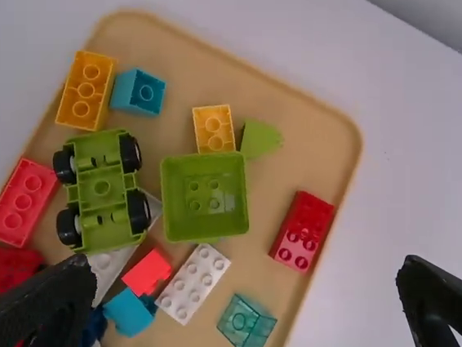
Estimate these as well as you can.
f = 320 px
### If this photo were rotated 90 degrees clockwise, would the orange block at (86,90) be below or above the smaller yellow-orange block at (215,130)?
Above

### If the orange block at (86,90) slid steadily leftward across the picture while the red block at (301,232) stayed put, would their side-to-side gap shrink at first?
No

### Would a gripper entering from the left border of the photo reach the red block at (301,232) sooner than one entering from the right border?
No

### Rejecting the object shown higher in the frame, which of the smaller yellow-orange block at (215,130) or the red block at (301,232) would be chosen?
The red block

